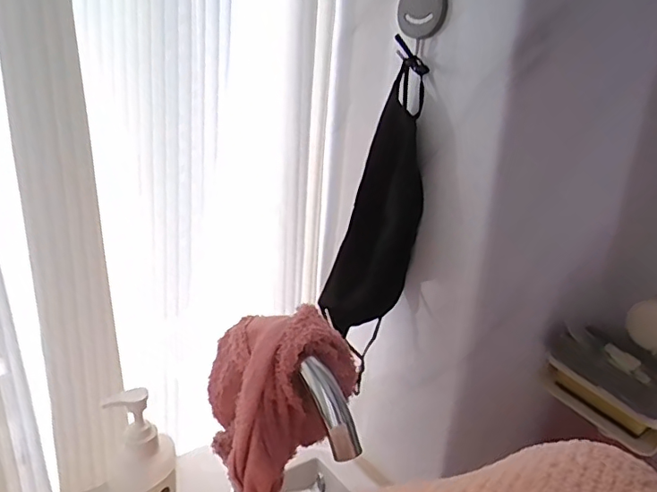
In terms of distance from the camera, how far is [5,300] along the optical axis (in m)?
0.498

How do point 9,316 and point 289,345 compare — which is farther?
point 9,316

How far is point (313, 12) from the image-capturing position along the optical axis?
1.867 ft

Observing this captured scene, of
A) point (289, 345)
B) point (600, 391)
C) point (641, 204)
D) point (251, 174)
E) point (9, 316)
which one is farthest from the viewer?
point (641, 204)

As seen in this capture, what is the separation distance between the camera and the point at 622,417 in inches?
21.56

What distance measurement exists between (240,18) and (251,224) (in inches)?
9.74

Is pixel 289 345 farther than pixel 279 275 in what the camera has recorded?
No

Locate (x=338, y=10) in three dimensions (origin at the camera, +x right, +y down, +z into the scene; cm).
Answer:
(1.2, -27.4, 60.6)

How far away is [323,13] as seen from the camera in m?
0.586

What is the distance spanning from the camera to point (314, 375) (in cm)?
41.5

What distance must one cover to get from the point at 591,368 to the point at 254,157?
45.1cm

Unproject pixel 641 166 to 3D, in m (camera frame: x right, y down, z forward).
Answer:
(0.410, -0.104, 0.685)

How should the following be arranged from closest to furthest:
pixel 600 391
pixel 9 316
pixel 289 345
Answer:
pixel 289 345 < pixel 9 316 < pixel 600 391

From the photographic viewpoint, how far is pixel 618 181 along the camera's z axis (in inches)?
27.76

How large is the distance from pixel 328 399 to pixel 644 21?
0.506 metres

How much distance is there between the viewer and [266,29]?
1.972 ft

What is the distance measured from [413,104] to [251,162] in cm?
22.7

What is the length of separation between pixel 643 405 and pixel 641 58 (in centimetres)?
38.0

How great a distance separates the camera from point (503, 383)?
2.488 ft

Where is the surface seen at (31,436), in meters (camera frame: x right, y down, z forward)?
(-0.318, 0.204, 0.561)

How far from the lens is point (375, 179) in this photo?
1.754 ft

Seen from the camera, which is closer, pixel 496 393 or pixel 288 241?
pixel 288 241

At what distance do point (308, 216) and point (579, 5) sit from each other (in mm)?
438
